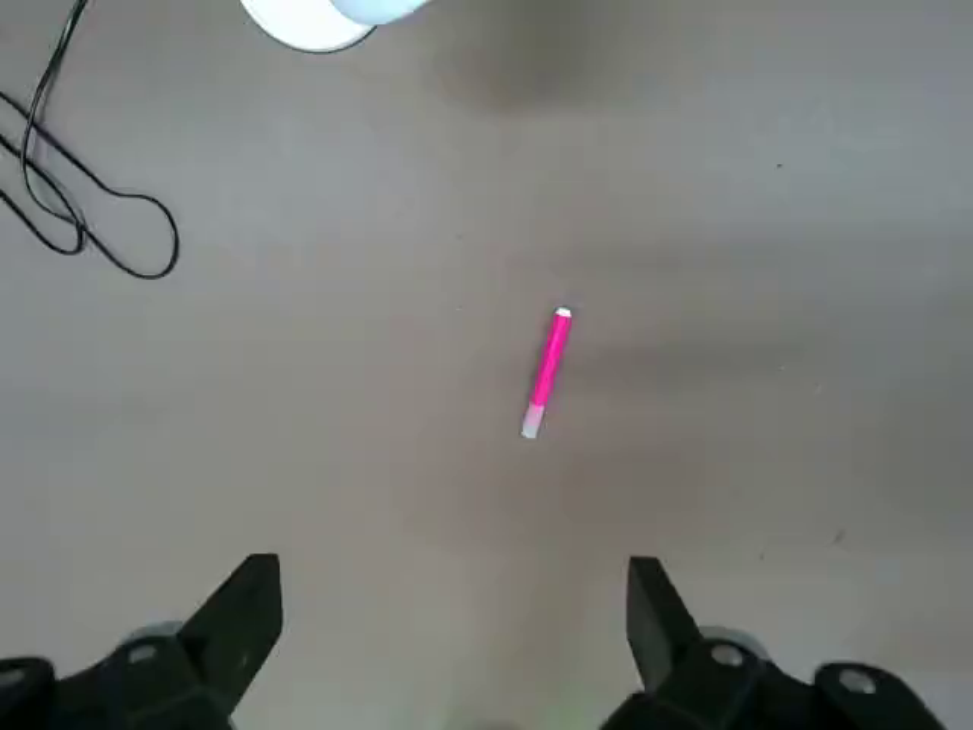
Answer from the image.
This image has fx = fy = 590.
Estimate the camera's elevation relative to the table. About 564 mm.
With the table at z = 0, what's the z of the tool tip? About 425 mm.
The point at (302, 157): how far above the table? About 0 mm.
